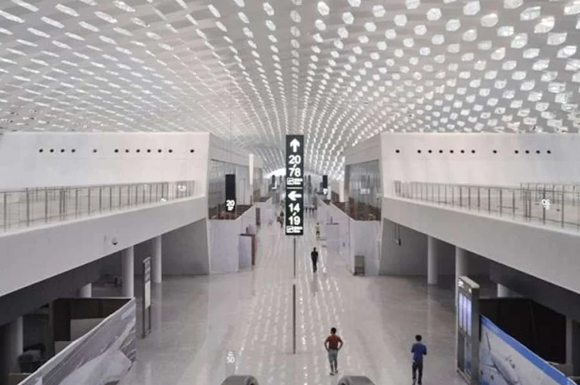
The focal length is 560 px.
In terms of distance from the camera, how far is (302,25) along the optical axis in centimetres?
2454

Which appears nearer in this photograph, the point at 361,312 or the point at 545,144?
the point at 361,312

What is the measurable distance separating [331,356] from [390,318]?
5282 mm

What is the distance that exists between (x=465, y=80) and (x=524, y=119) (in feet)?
26.8

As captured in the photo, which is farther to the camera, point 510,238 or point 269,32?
point 269,32

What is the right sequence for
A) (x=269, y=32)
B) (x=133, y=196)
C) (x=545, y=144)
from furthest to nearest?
(x=545, y=144)
(x=269, y=32)
(x=133, y=196)

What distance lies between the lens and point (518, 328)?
12.5 meters

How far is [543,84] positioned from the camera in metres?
29.4

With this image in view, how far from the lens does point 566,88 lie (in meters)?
29.0

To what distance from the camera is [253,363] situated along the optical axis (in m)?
12.3

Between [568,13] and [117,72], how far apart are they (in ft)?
75.4

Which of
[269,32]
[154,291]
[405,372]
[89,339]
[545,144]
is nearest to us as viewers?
[89,339]

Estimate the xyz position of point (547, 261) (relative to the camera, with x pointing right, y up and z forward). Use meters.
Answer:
(4.01, -1.07, 8.72)

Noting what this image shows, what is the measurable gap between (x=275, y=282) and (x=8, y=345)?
11807 mm

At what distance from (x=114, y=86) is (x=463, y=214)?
27.9 m

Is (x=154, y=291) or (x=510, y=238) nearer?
(x=510, y=238)

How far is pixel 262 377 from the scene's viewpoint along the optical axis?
1148 centimetres

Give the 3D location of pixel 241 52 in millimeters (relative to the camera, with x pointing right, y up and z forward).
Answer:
(-2590, 7414, 29826)

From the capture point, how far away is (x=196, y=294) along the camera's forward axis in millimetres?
19687

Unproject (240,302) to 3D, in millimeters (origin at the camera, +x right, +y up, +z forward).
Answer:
(-1613, -3565, 18349)

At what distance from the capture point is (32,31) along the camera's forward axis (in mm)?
22774

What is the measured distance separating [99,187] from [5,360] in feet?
13.0

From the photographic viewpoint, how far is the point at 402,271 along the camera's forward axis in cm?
2367
